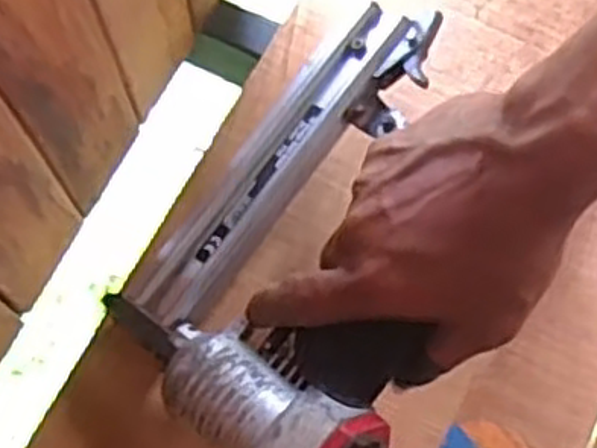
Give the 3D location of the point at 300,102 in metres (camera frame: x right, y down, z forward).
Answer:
(0.001, -0.062, 0.495)

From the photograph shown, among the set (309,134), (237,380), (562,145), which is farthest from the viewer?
(309,134)

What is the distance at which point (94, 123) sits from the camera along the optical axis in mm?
519

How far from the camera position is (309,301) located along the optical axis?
0.417 meters

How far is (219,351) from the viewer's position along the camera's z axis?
0.435 meters

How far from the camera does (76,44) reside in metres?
0.462

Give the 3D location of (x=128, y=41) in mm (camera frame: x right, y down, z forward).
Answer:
(-91, -97, 517)

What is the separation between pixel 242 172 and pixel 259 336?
0.287 feet

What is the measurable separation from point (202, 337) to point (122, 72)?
0.538 feet

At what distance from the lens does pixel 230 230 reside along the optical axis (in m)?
0.478

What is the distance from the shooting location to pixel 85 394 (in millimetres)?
498

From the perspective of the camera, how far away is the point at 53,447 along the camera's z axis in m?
0.488

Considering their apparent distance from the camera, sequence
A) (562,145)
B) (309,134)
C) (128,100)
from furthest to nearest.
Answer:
(128,100) → (309,134) → (562,145)

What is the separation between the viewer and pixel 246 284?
0.523 metres

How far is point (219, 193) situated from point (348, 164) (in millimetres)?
83

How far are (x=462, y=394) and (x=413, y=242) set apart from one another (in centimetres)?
14.5

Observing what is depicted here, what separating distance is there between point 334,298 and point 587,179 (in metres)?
0.114

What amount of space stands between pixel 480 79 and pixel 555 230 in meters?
0.192

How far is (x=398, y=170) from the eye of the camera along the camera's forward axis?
1.309 ft

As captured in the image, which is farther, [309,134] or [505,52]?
[505,52]

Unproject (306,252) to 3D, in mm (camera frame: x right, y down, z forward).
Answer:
(4, 16, 531)

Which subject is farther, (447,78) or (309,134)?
(447,78)

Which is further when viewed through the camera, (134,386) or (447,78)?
(447,78)
